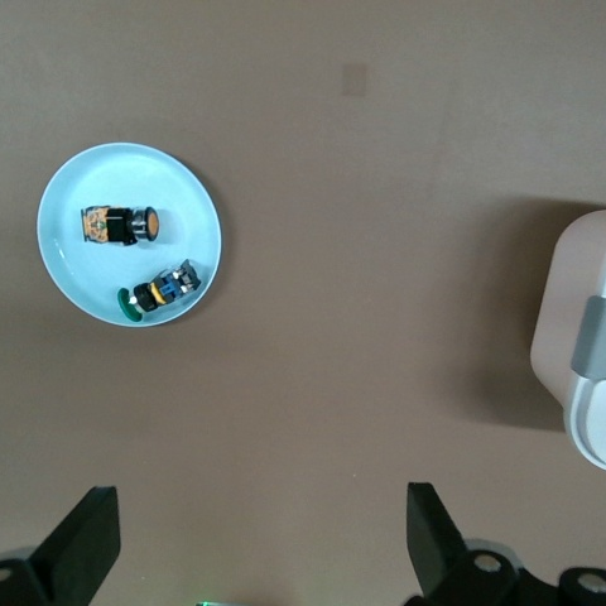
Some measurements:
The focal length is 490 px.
### Which side should I shove the orange switch from, right or left, so it slides out of the frame across the more distant side edge?
left

### If the orange switch had to be moved to sit on the centre marker, should it go right or left?
right

### If air were blown at the plate at x=128, y=178 from the photo's middle outward, which way would the plate at x=128, y=178 be pushed, right or left?
left

